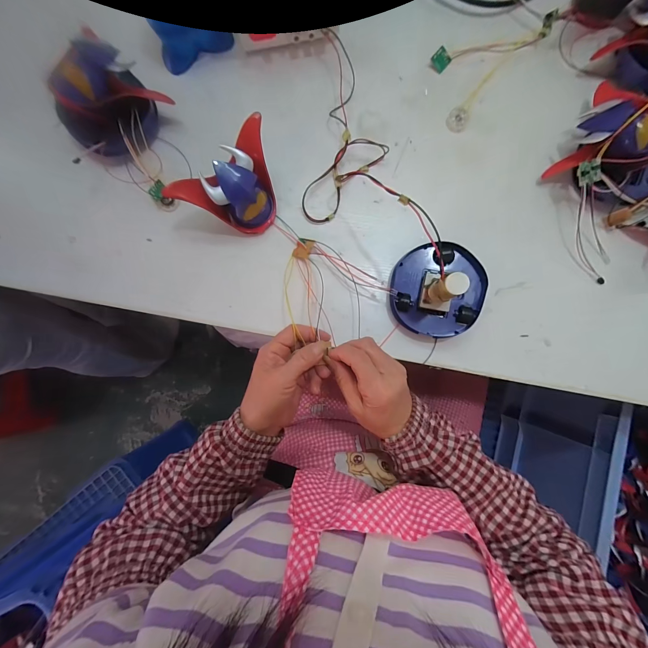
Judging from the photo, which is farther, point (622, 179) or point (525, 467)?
point (525, 467)

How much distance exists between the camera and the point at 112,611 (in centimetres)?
19.0

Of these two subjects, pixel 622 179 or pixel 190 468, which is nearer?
pixel 190 468

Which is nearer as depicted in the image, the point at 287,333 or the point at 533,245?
the point at 287,333

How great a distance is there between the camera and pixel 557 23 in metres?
0.367

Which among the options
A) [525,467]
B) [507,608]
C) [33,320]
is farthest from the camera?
[525,467]

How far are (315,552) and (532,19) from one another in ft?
2.121

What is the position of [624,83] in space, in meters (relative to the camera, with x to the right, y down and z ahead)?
(0.373, -0.299, 0.360)

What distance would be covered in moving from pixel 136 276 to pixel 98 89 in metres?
0.205

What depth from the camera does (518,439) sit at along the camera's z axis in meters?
0.635

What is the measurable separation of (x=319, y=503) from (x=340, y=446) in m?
0.151

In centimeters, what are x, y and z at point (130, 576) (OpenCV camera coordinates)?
(-15.9, 20.8, 23.7)

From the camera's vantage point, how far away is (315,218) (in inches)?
14.54

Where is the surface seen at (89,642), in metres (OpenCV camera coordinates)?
(-0.138, 0.187, 0.170)

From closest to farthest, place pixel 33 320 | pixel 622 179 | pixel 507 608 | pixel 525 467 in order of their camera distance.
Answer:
pixel 507 608 < pixel 622 179 < pixel 33 320 < pixel 525 467

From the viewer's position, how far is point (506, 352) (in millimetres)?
362

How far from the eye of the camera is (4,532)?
3.093 ft

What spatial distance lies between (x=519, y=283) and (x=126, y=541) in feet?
1.648

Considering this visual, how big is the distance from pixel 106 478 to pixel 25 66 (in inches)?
31.47

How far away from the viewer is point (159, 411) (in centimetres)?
102.7

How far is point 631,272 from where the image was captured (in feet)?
1.195

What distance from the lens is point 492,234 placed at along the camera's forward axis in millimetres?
363
